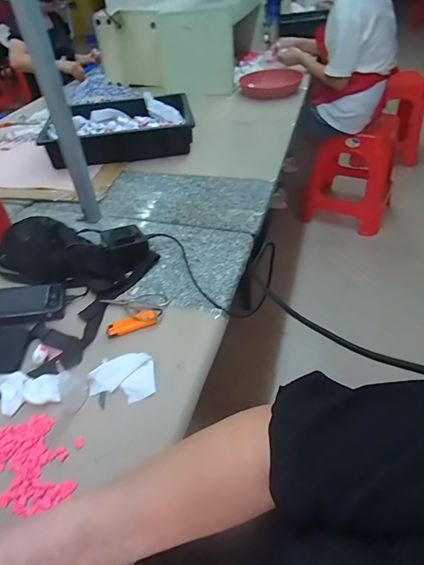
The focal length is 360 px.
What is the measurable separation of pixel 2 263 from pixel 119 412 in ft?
1.421

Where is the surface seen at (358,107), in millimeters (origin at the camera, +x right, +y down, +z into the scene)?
(591, -717, 1492)

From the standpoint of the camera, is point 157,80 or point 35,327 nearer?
point 35,327

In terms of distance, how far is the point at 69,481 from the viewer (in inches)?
15.94

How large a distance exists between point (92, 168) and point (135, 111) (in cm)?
33.7

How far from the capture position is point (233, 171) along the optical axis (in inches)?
54.12

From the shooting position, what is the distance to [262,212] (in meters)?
0.810

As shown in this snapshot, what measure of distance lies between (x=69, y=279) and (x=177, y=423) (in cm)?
36.2

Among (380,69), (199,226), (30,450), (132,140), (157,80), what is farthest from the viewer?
(157,80)

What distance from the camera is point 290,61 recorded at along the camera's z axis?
5.380 ft

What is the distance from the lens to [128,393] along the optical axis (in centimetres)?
48.0

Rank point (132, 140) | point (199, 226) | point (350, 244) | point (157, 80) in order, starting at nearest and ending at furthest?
1. point (199, 226)
2. point (132, 140)
3. point (157, 80)
4. point (350, 244)

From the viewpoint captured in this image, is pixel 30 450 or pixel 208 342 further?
pixel 208 342

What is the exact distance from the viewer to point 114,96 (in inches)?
62.42

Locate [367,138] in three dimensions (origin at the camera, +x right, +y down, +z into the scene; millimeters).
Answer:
(693, -651, 1655)

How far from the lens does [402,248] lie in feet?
5.948

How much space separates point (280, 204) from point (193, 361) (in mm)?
1484

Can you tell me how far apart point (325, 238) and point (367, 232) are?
25.5cm

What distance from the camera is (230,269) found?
0.661 meters

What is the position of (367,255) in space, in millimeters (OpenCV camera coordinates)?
(769, -135, 1850)

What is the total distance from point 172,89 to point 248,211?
3.802 feet

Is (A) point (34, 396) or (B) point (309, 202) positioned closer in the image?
(A) point (34, 396)

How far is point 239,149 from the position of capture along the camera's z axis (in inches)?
52.27
